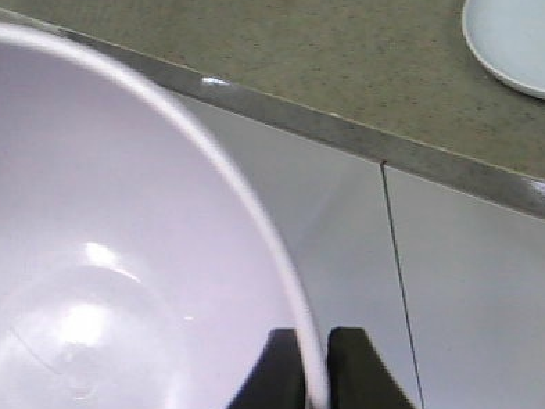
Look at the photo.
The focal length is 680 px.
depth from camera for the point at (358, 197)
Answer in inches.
28.6 in.

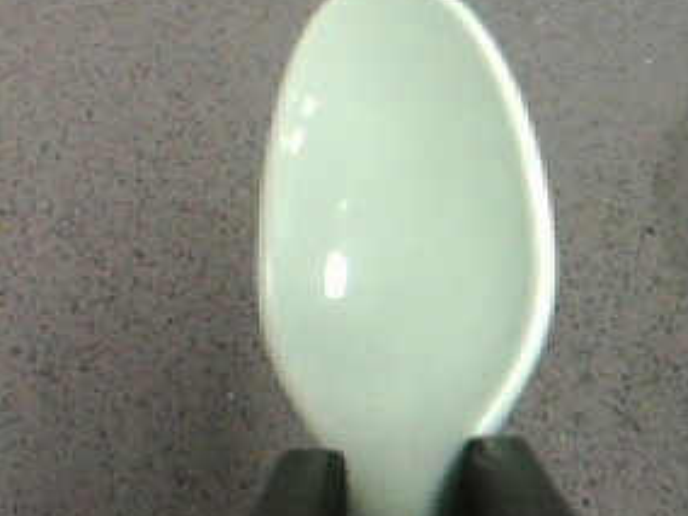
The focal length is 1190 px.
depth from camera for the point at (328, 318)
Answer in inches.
4.9 in.

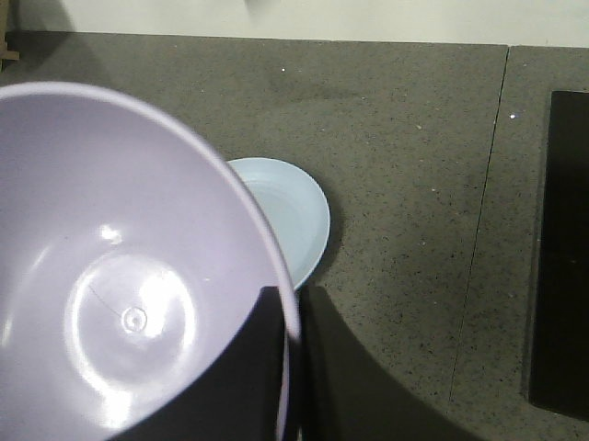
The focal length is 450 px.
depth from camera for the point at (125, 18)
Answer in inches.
35.9 in.

